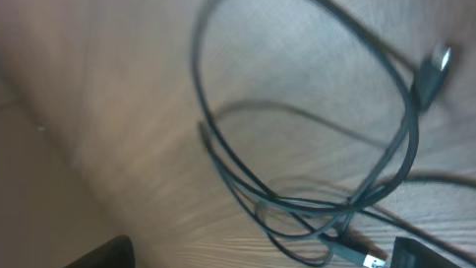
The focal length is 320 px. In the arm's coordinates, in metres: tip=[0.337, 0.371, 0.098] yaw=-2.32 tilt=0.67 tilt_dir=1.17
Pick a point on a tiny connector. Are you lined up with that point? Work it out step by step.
Tiny connector: at (431, 76)
Spot straight below the gripper: (391, 105)
Error right in the image ≈ 0.013 m
Error up in the image ≈ 0.021 m
Image right, in the arm's axes = (cos(yaw), sin(yaw)) = (cos(-2.32), sin(-2.32)) = (-0.681, -0.732)
Image up, in the arm's axes = (-sin(yaw), cos(yaw)) = (0.732, -0.681)
Move = error right × image right + error up × image up = 0.013 × (-0.681, -0.732) + 0.021 × (0.732, -0.681) = (0.007, -0.024) m
Goal = tip + move = (0.337, 0.371) + (0.007, -0.024) = (0.344, 0.347) m
Distance to move = √(0.007² + (-0.024)²) = 0.025 m
Lined up (within 0.02 m)? 0.025 ≥ 0.02, so no
